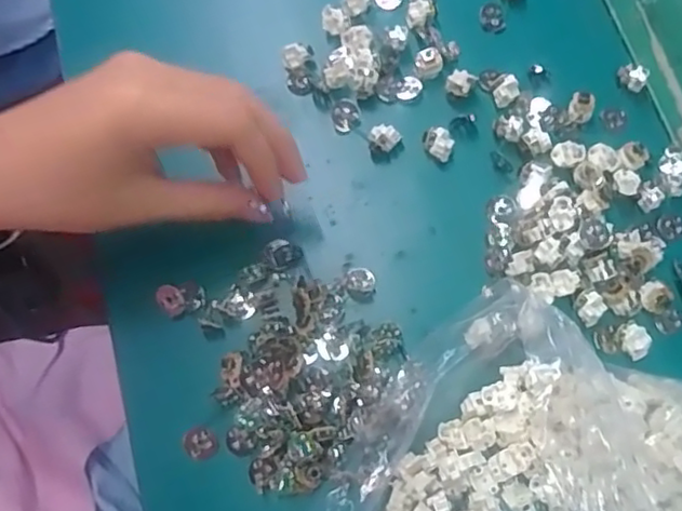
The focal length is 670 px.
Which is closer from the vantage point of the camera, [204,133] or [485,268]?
[204,133]

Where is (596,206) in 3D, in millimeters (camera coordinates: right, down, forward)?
(127, -24, 321)

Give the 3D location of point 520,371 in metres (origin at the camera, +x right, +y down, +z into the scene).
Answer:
(0.083, 0.053, 0.300)

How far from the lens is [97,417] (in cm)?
44.1

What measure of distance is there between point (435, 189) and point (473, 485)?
152 mm

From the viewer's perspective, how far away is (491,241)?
33.6cm

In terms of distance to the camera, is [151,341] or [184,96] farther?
[151,341]

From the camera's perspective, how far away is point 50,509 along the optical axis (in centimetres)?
40.5

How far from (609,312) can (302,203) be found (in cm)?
16.5

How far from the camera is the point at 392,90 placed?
1.217 feet

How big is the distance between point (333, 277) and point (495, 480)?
0.126 metres

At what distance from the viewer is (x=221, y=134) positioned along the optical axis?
0.277 meters

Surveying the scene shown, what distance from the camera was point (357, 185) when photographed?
356 millimetres

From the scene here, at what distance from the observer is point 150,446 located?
1.059 ft

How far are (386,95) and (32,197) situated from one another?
7.28 inches

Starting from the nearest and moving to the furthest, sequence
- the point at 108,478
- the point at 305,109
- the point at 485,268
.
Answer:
the point at 485,268 → the point at 305,109 → the point at 108,478

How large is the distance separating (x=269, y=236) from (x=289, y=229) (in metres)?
0.010

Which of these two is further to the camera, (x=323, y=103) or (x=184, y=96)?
(x=323, y=103)

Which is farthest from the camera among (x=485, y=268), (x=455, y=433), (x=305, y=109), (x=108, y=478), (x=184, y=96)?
(x=108, y=478)

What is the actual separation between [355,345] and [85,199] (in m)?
0.133

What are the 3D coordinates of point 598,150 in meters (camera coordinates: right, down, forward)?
(0.134, -0.054, 0.337)

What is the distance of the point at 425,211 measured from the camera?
1.143 feet

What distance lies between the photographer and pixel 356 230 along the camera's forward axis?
34.8cm
